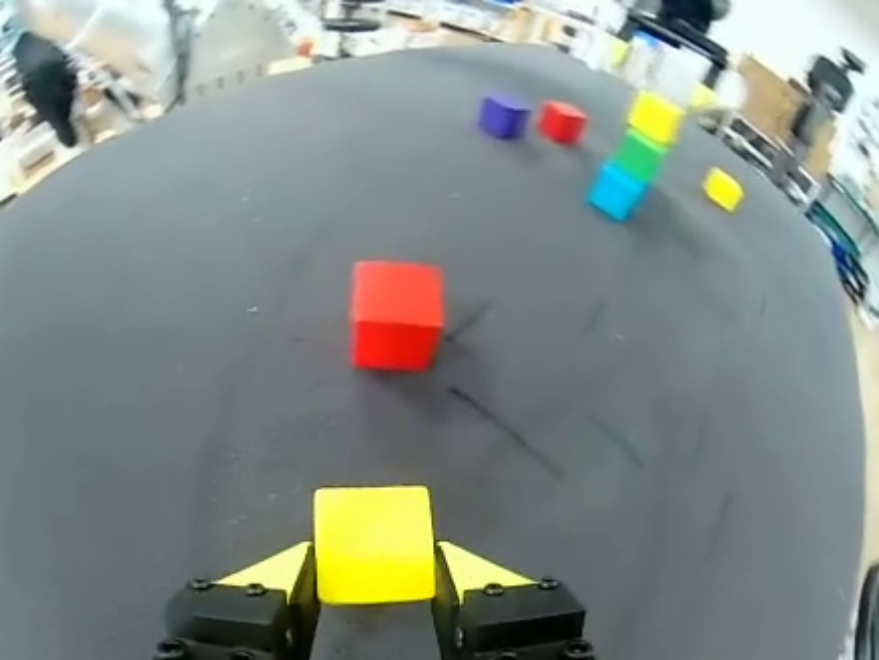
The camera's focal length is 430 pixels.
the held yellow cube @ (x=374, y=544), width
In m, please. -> Approximately 0.030 m.
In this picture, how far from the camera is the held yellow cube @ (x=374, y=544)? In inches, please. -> 3.9 in from the camera.
